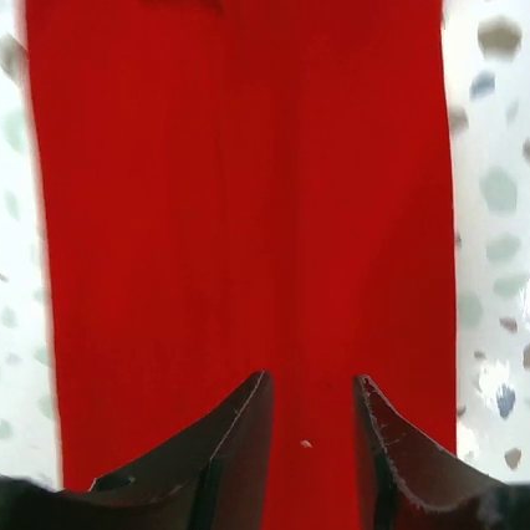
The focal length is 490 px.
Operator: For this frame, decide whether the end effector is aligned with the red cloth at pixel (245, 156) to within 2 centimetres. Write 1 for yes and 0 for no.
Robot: 0
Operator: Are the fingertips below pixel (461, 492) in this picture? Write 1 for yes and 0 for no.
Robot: 0
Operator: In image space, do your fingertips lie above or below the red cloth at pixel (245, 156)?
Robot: Below
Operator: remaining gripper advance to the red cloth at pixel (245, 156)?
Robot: Approximately 12.4 centimetres
